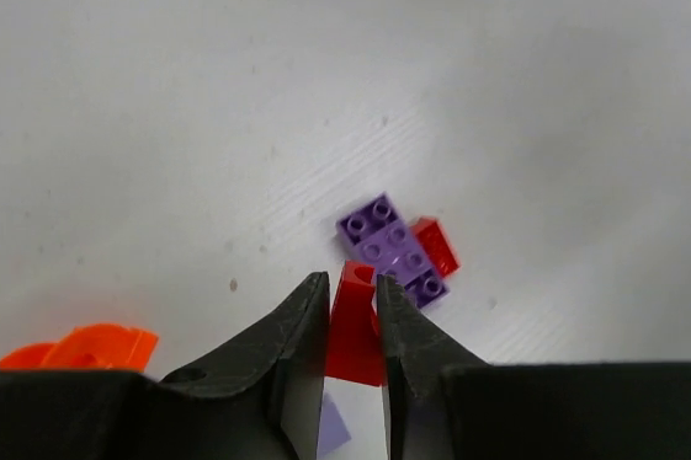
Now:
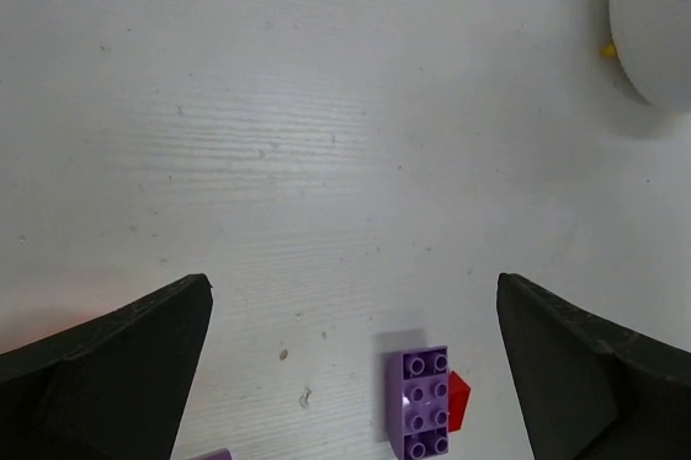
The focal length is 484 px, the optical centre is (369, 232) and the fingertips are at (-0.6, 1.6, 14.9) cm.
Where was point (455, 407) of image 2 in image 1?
[435, 247]
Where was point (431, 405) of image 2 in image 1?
[395, 253]
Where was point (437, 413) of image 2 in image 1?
[408, 257]
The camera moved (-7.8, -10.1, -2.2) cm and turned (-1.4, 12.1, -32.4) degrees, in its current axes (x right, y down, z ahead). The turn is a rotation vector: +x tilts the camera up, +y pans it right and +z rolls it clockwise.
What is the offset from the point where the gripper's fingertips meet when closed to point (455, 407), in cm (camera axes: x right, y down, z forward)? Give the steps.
Match in image 1: (435, 247)
Lens distortion: small
With the camera's turn undone = (435, 247) rotated by (1.4, -12.1, 32.4) degrees = (323, 240)
Shift in y = 240 - 407 = -167 px
Pixels from centre = 240 - 232 = 8 px
Depth = (focal length · move down - pixels from centre · move ahead) / shift = (484 · (-10.1) - 8 · (-2.2)) / (-167) = (-4888.4 - (-17.6)) / (-167) = -4870.8 / (-167) = 29.2 cm
Right of the camera = (x - centre x) · depth / focal length = (455 - 369) · 29.2 / 484 = 5.2 cm
Down from the camera = (y - centre y) · depth / focal length = (407 - 232) · 29.2 / 484 = 10.6 cm
From the fingertips = (right, down, depth) - fingertips = (5.2, 10.6, 29.2) - (-0.6, 1.6, 14.9) = (5.8, 9.0, 14.3) cm
Between the fingers? no
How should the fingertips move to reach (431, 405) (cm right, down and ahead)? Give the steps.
Match in image 1: (395, 253)
Lens distortion: small
With the camera's turn undone = (395, 253) rotated by (1.4, -12.1, 32.4) degrees = (285, 224)
Shift in y = 224 - 405 = -181 px
Pixels from centre = 224 - 232 = -8 px
Depth = (focal length · move down - pixels from centre · move ahead) / shift = (484 · (-10.1) - (-8) · (-2.2)) / (-181) = (-4888.4 - 17.6) / (-181) = -4906 / (-181) = 27.1 cm
Right of the camera = (x - centre x) · depth / focal length = (431 - 369) · 27.1 / 484 = 3.5 cm
Down from the camera = (y - centre y) · depth / focal length = (405 - 232) · 27.1 / 484 = 9.7 cm
From the fingertips = (right, down, depth) - fingertips = (3.5, 9.7, 27.1) - (-0.6, 1.6, 14.9) = (4.1, 8.1, 12.2) cm
Between the fingers? no
